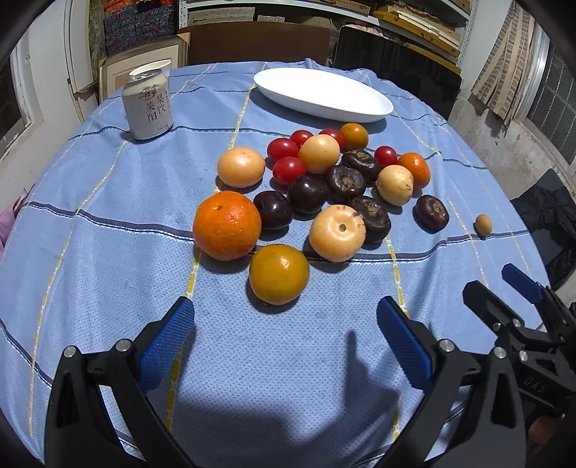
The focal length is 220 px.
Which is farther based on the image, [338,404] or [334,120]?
[334,120]

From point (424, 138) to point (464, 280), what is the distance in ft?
0.94

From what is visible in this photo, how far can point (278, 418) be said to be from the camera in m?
0.10

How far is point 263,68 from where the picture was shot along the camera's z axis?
18.23 inches

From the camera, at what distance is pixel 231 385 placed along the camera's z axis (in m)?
0.11

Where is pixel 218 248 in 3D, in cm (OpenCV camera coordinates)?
(-4.0, 0.7, 13.2)

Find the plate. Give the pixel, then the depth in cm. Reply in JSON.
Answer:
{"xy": [324, 95], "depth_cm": 36.2}

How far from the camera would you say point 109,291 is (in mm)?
127

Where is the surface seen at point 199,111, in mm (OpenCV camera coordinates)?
(-132, -196, 285)

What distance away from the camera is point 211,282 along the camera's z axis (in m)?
0.15

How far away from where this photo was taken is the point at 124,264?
142 mm

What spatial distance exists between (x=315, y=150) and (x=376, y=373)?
0.624ft

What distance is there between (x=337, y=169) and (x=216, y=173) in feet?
0.39

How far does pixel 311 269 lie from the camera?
160 millimetres

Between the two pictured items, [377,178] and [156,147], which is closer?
[377,178]

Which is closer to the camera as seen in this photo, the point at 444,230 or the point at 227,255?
the point at 227,255

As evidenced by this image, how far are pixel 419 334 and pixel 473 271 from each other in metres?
0.18

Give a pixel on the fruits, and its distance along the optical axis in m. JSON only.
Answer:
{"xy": [317, 187], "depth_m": 0.176}

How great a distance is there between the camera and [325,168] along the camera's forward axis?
0.20 meters
